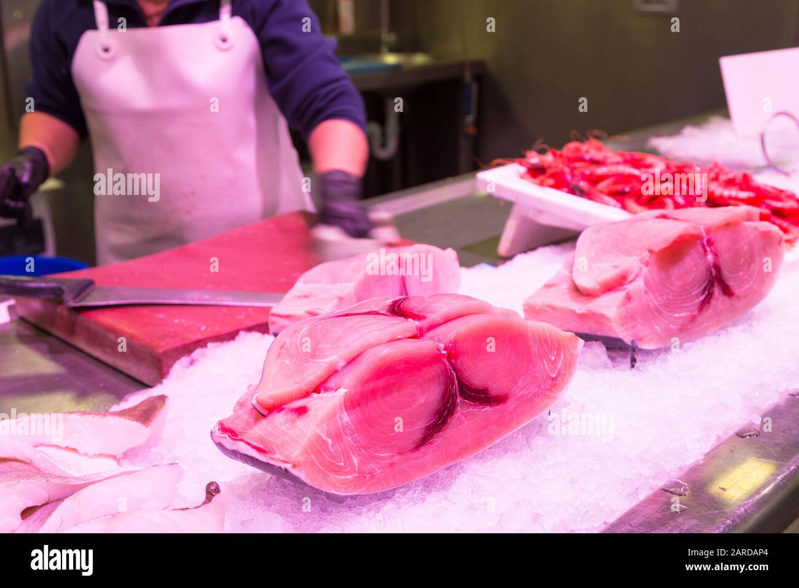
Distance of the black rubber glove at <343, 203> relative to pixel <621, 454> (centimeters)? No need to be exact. Roughly 82 centimeters.
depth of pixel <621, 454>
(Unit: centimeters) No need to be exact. Roughly 146 centimeters.
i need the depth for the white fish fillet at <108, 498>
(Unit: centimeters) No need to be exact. Roughly 132 centimeters.
